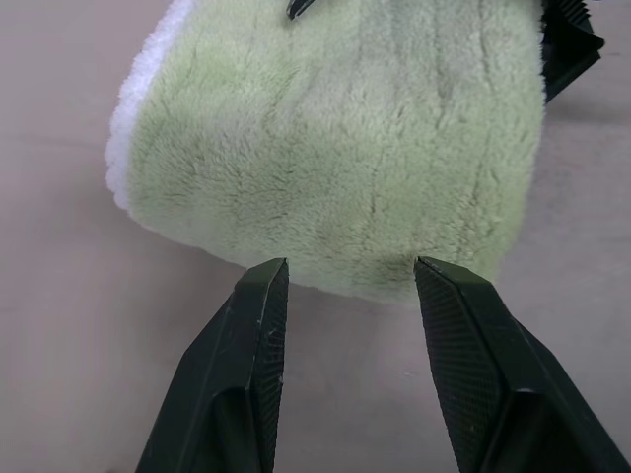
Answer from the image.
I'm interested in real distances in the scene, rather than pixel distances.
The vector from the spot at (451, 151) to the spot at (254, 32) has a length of seven centimetres.
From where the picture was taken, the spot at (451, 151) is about ten centimetres away.
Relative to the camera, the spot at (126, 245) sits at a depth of thirteen centimetres.
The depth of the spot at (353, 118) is eleven centimetres.
